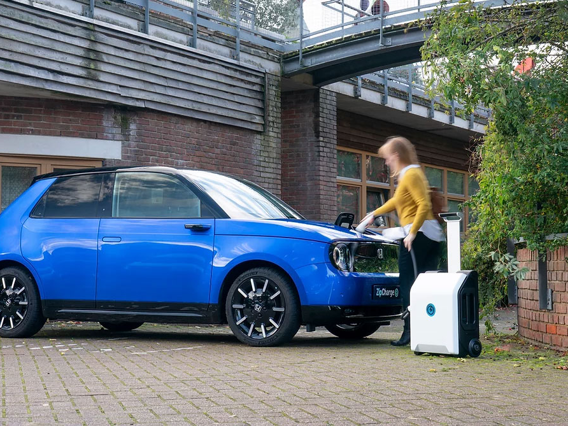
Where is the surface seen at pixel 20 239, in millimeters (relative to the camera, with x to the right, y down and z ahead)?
(-2702, 268, 9194)

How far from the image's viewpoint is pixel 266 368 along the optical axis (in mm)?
6460

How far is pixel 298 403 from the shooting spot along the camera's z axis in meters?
4.93

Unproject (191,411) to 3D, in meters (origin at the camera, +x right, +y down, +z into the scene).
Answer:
(-0.49, 1.04, 4.73)

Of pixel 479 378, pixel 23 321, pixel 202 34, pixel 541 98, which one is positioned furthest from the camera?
pixel 202 34

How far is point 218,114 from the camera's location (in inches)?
578

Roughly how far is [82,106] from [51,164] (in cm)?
95

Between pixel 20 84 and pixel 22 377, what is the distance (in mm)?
6181

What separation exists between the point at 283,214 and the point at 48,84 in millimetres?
4629

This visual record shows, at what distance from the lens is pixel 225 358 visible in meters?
7.20

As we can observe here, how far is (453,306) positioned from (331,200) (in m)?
9.97

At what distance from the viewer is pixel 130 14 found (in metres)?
13.2

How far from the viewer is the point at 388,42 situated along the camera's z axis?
1441 cm

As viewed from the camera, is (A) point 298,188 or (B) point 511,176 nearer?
(B) point 511,176

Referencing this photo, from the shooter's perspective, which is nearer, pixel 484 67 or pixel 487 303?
pixel 484 67

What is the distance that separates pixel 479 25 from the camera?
8.11m

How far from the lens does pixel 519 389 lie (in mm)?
5459

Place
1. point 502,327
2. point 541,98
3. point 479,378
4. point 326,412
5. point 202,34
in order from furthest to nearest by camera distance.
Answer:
point 202,34 → point 502,327 → point 541,98 → point 479,378 → point 326,412

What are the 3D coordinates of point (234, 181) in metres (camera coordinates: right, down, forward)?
(-0.51, -0.33, 9.22)

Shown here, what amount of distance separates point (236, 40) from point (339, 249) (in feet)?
25.8

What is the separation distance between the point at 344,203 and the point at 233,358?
12.1 meters

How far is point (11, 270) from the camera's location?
9.21m
